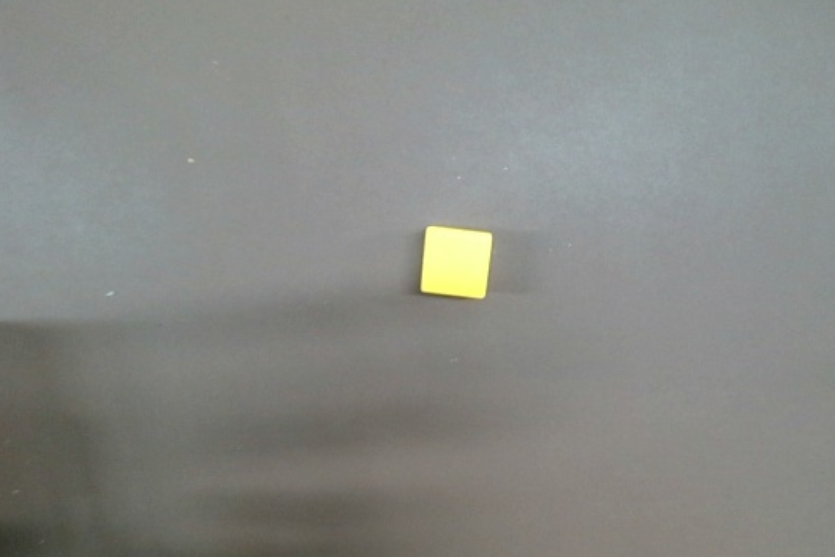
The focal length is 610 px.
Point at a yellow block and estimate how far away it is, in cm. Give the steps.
Location: (457, 253)
Opposite edges: (424, 258), (488, 266)
Apparent size = sqrt((488 - 424)^2 + (266 - 258)^2) = 64 px
Physical size ≈ 5.0 cm
Depth = focal length * physical size / apparent size = 610 * 5.0 / 64 = 47.7 cm
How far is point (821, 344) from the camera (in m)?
0.526
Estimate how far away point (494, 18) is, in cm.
46.8
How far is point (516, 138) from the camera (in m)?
0.489
